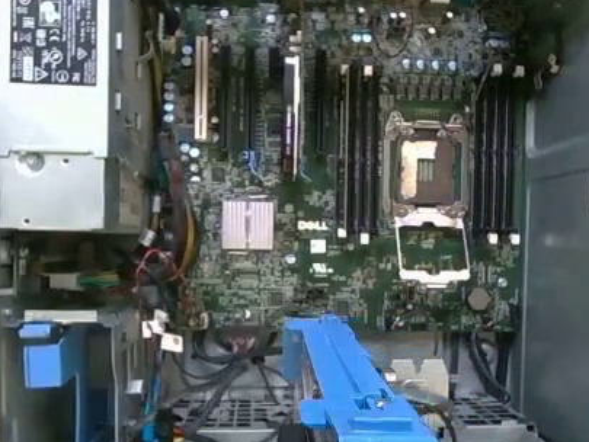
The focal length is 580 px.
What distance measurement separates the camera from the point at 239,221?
49.8 centimetres

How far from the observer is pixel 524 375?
0.510 meters

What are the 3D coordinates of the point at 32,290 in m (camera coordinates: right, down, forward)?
(-0.171, 0.045, 0.373)

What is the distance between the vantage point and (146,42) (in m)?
0.474

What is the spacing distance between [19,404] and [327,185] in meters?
0.296

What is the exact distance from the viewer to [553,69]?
486 mm

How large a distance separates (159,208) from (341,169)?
0.161 meters

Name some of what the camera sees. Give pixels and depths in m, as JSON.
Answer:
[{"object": "motherboard", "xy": [332, 162], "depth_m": 0.512}]

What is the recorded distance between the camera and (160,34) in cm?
48.6

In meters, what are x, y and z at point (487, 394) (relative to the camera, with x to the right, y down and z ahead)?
(0.184, 0.165, 0.531)

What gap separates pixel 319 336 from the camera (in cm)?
20.4

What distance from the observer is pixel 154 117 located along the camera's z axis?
496 mm

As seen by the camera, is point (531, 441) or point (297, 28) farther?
point (297, 28)

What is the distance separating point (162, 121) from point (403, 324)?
10.85 inches

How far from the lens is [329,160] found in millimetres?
511

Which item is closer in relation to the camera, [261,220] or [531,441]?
[531,441]

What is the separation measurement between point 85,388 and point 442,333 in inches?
12.33

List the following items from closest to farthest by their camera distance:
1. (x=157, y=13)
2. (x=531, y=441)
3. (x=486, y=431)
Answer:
(x=531, y=441) → (x=486, y=431) → (x=157, y=13)
